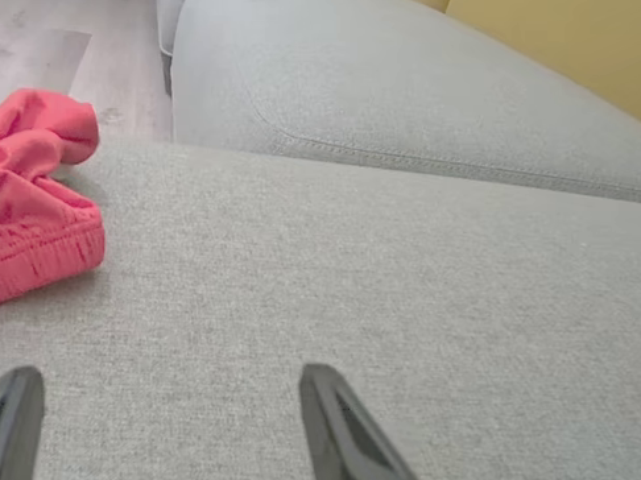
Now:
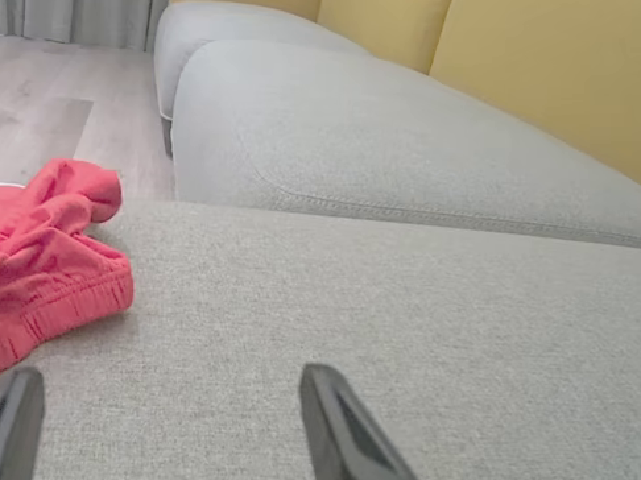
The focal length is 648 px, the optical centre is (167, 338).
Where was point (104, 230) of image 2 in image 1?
[80, 173]
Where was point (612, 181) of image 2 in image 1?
[637, 133]
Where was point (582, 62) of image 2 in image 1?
[610, 3]
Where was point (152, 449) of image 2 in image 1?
[114, 438]
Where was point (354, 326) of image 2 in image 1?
[357, 291]
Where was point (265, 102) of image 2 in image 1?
[270, 36]
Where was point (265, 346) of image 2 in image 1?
[255, 313]
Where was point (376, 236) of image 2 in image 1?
[385, 187]
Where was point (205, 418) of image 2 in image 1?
[179, 401]
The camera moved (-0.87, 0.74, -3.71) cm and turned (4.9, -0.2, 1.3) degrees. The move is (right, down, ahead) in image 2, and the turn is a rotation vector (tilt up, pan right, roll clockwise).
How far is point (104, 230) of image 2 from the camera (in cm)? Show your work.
In image 1: (80, 173)
Lens distortion: small
Corrected for the turn = (80, 173) rotated by (-4.9, 0.2, -1.3) degrees = (81, 233)
Parallax in x = 81 - 104 = -23 px
Pixels from centre = 81 - 167 = -86 px
Depth = (focal length * move right - pixels from centre * move ahead) / parallax = (648 * (-0.87) - (-86) * (-3.71)) / (-23) = (-563.76 - 319.06) / (-23) = -882.82 / (-23) = 38.4 cm
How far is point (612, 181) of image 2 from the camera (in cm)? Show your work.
In image 1: (637, 133)
Lens distortion: too large to triangulate
Depth ≈ 76.4 cm
